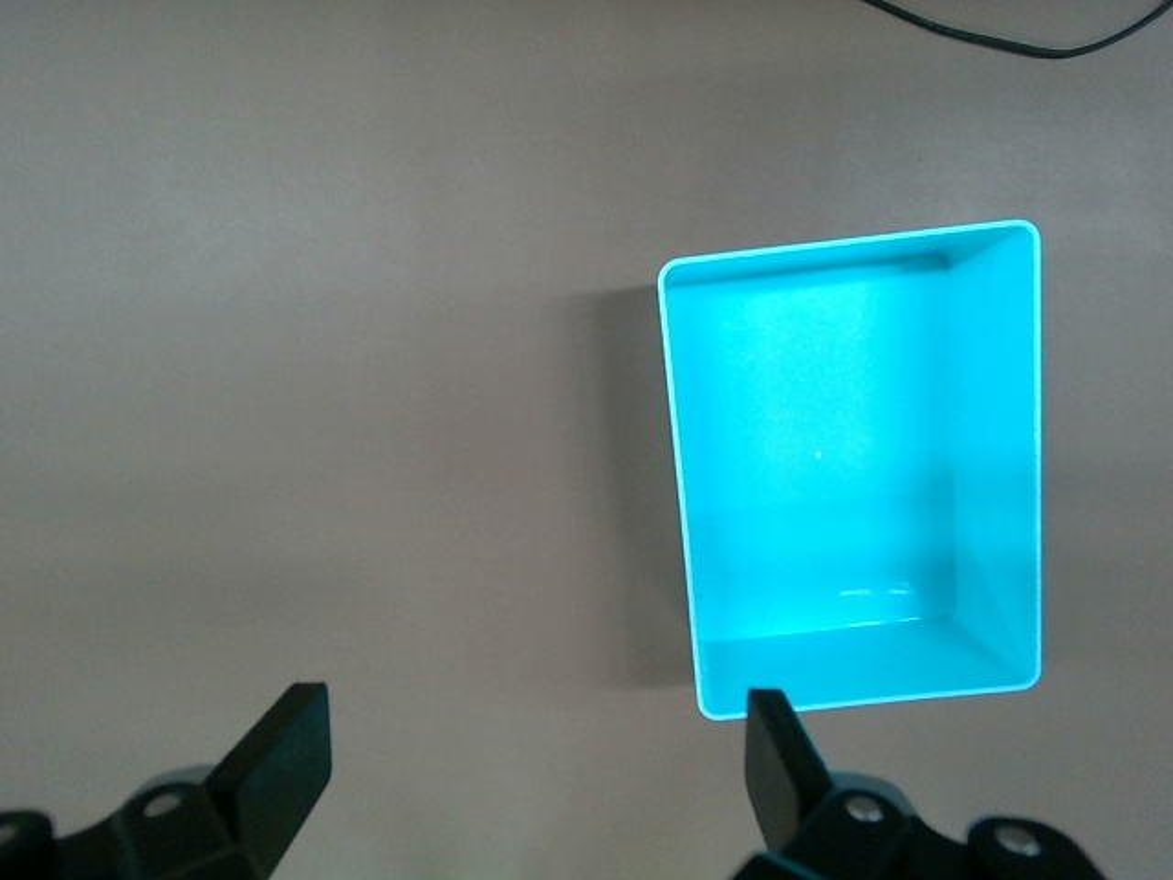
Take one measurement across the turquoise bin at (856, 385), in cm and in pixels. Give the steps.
True span ~ 25.1 cm
Edges: (679, 487), (1040, 453)
Apparent span = sqrt((1040 - 679)**2 + (487 - 453)**2) = 363 px
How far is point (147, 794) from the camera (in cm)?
10.7
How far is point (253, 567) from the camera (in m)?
0.586
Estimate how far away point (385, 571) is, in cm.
58.4
